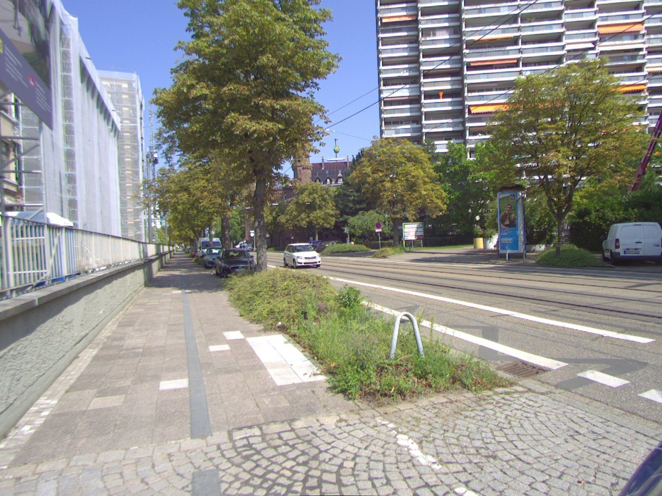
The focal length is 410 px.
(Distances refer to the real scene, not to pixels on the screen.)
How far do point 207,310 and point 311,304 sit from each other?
300 cm

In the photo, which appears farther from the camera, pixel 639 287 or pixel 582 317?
pixel 639 287

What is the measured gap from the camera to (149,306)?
9790 mm

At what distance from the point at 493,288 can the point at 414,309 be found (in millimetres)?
3438

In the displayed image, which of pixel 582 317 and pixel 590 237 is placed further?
pixel 590 237

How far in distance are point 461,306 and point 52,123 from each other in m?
8.26

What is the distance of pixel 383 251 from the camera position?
115 feet

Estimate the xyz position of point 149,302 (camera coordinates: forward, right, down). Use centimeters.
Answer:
(1048, -456, 132)

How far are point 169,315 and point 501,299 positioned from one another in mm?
7071

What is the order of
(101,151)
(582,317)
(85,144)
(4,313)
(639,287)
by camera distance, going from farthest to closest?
1. (101,151)
2. (85,144)
3. (639,287)
4. (582,317)
5. (4,313)

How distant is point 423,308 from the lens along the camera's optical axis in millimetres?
8743

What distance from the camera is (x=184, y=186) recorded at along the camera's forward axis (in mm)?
26578

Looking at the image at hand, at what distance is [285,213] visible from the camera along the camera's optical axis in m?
76.7

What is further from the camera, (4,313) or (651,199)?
(651,199)

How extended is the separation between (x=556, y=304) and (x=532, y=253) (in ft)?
60.4

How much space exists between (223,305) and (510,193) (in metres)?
19.8

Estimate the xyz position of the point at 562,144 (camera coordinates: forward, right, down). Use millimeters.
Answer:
(20108, 11487, -4971)

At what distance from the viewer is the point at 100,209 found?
51.0 meters

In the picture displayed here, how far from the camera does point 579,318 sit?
6995 millimetres

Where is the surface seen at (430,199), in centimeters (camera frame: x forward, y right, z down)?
(3618, 878, -420)

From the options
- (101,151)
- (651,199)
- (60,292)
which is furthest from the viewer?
(101,151)

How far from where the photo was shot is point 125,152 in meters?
67.7

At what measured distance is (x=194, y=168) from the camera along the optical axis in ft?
79.7
